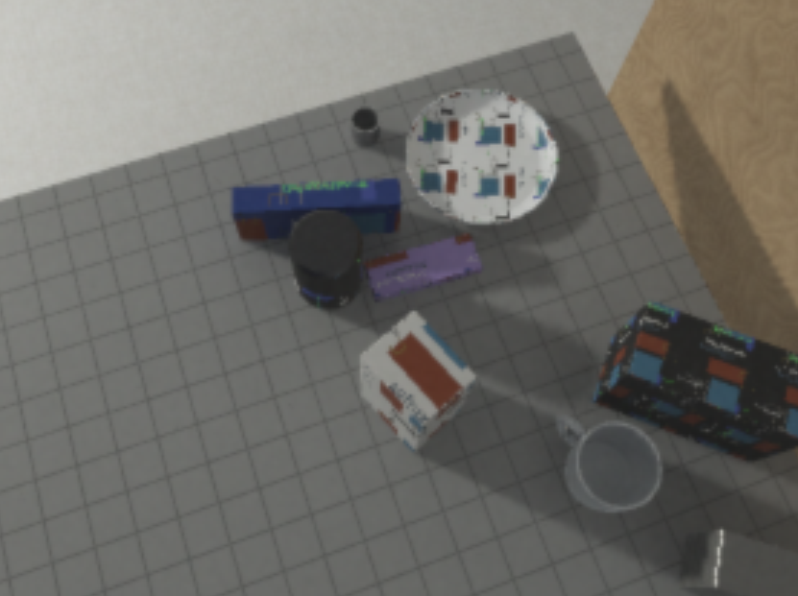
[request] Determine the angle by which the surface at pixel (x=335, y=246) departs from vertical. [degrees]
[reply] 90 deg
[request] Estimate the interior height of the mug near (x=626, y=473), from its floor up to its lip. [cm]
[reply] 7.1 centimeters
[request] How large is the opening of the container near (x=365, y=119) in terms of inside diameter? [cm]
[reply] 3.1 centimeters
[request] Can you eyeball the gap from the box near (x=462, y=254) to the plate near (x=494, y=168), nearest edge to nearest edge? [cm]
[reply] 1.0 centimeters
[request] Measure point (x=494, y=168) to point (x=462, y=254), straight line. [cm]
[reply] 12.3 centimeters
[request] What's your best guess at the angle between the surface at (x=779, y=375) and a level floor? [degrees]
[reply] 0 deg
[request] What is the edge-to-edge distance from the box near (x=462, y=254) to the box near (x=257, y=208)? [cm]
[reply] 2.9 centimeters
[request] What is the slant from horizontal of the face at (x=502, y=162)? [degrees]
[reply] 0 deg
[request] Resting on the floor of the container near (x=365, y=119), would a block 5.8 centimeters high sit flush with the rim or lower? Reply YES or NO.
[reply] NO
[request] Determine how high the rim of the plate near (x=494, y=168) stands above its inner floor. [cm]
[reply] 1.7 centimeters
